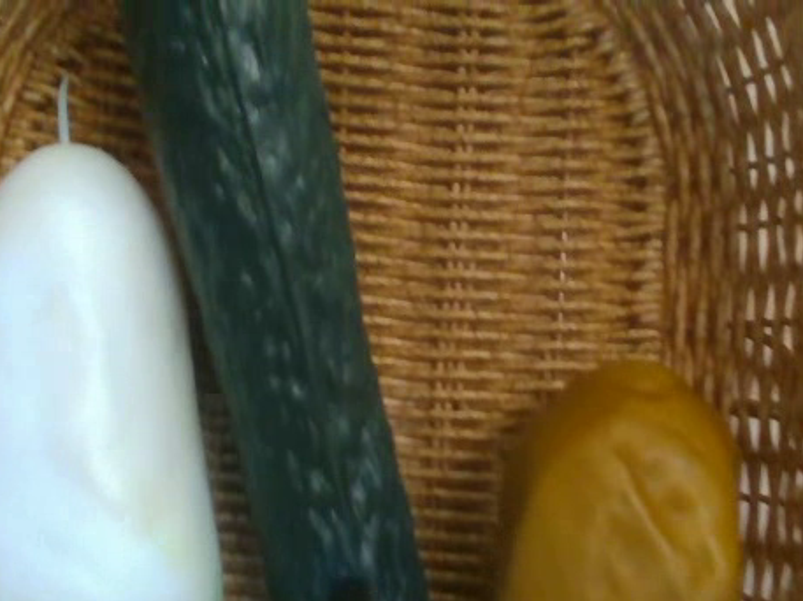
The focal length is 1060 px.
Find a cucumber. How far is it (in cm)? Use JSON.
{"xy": [294, 385], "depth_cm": 22.7}
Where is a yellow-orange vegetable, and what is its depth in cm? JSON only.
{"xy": [619, 554], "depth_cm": 22.2}
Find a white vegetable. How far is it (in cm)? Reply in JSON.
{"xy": [72, 475], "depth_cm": 21.7}
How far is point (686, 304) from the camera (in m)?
0.267
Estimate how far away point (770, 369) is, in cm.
25.0
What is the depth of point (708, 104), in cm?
26.4
